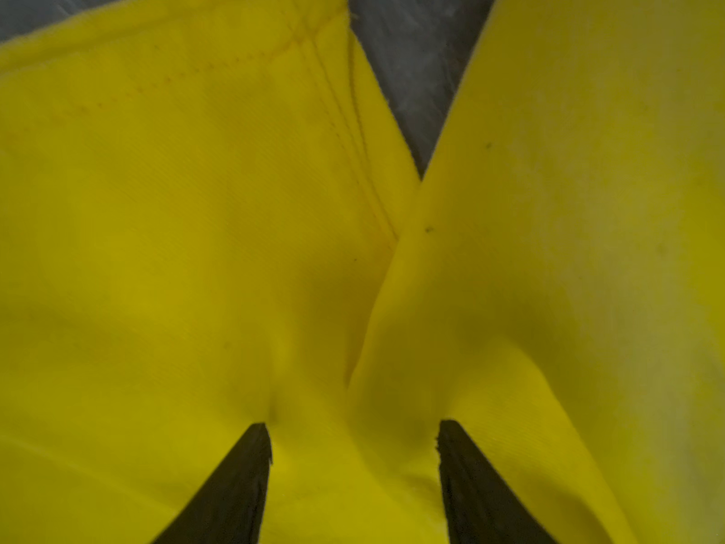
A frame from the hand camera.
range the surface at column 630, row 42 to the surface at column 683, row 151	38 mm.
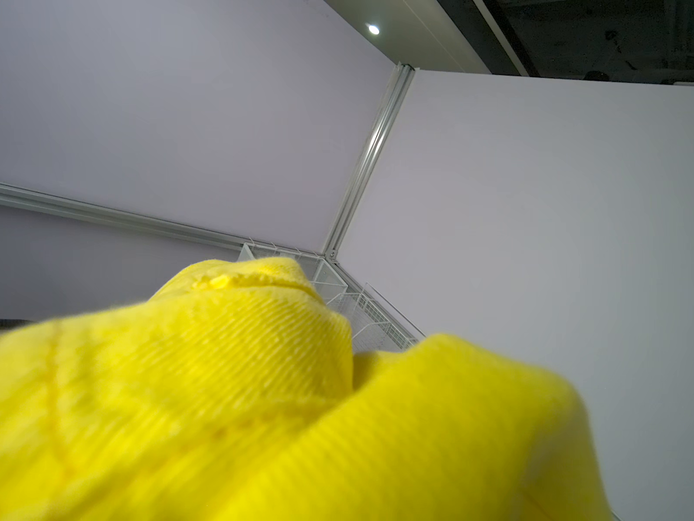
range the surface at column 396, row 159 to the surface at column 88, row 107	707 mm.
